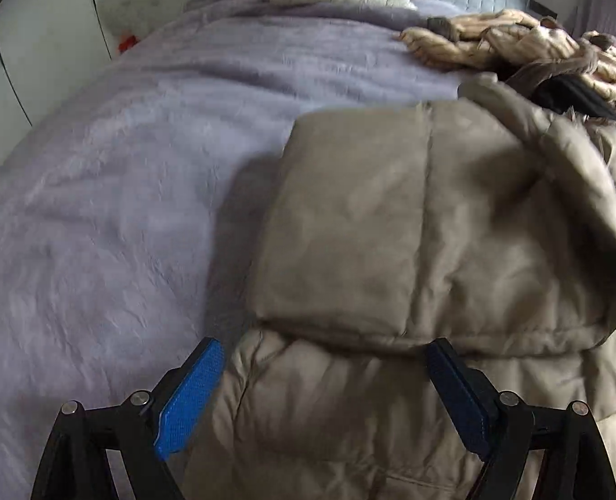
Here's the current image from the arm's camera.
Input: Range to the surface at column 370, row 368?
Output: ~11.7 centimetres
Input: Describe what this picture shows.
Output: A gripper with two blue-padded fingers is over a partly folded, grey-brown padded garment on a soft greyish-purple surface, with a heap of striped and dark fabric behind it.
Input: Quick one: the spot at column 366, row 236 nearer the lens than the blanket at column 95, row 204?
Output: yes
Input: is the surface at column 332, row 371 nearer to camera compared to the surface at column 247, row 94
Output: yes
Input: How much distance separates the camera from the surface at column 404, row 131?
Output: ~16.3 centimetres
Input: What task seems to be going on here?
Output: A gripper seems to be folding a garment on a bed.
